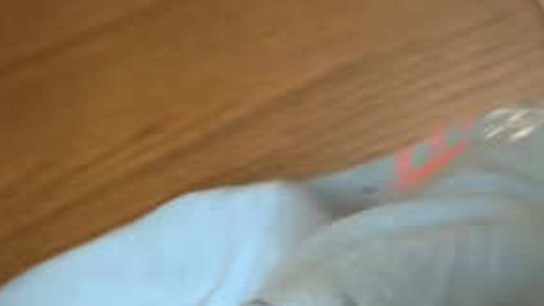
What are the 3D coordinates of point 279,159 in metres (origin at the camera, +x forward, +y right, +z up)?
(0.434, 0.006, -0.005)

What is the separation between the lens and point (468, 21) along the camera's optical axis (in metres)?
0.39

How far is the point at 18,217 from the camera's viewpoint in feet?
1.70

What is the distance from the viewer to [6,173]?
530 millimetres

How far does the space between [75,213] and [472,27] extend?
32.6 cm

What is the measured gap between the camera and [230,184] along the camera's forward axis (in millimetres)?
447

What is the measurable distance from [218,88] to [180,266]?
133 mm

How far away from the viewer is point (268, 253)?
0.43 metres

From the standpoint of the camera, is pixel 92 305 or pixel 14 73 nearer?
pixel 92 305

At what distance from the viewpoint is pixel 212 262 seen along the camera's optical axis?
44.9 cm

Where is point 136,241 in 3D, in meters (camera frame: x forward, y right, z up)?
(0.470, -0.100, -0.067)

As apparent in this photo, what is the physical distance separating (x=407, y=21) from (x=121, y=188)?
0.24m

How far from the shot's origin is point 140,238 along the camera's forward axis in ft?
1.54

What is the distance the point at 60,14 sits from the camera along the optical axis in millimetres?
529

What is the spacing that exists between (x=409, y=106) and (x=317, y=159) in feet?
0.23

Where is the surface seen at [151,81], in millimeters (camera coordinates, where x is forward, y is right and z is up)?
(485, -90, 53)

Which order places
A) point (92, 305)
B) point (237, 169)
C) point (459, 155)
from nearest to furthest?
point (459, 155), point (237, 169), point (92, 305)

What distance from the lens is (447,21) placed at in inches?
15.75

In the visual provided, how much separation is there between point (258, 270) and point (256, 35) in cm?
16.7

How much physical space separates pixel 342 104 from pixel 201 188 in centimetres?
12.0

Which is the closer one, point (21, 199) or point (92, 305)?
point (92, 305)

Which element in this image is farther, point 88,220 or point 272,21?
point 88,220

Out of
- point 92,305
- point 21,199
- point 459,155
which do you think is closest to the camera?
point 459,155
